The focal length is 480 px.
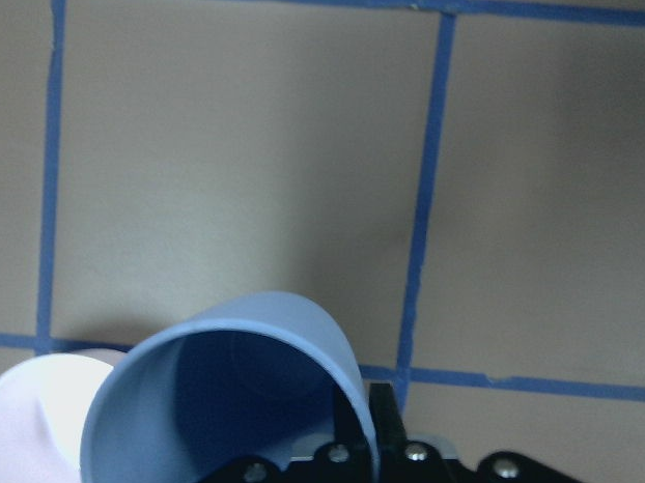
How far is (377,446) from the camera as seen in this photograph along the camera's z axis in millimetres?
122

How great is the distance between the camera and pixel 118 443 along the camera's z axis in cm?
14.0

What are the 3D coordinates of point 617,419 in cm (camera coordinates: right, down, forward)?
(18.7, 11.3, 30.1)

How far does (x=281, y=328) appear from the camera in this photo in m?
0.133

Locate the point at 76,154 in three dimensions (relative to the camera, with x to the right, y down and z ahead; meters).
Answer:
(-0.154, -0.054, 0.300)

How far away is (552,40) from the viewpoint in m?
0.280

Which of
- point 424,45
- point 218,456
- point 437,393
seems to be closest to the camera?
point 218,456

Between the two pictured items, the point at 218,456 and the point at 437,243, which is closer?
the point at 218,456

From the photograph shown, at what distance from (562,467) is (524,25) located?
0.907 feet

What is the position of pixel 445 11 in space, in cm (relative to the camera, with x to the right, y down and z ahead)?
(7.3, -13.6, 28.1)

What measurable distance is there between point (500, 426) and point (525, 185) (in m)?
0.154

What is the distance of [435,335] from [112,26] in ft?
0.902

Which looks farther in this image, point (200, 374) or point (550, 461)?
point (550, 461)

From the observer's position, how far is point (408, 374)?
1.000 feet

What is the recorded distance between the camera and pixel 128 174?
0.300 metres

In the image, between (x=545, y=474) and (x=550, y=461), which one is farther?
(x=550, y=461)

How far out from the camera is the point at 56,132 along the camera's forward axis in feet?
0.983

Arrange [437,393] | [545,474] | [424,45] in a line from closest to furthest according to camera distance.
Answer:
[545,474] → [424,45] → [437,393]

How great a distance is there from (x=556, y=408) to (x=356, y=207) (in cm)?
18.0

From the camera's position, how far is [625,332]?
0.296m

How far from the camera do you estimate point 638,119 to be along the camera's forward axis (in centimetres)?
28.2

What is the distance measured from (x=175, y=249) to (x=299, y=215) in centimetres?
8.1

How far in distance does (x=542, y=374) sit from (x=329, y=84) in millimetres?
224
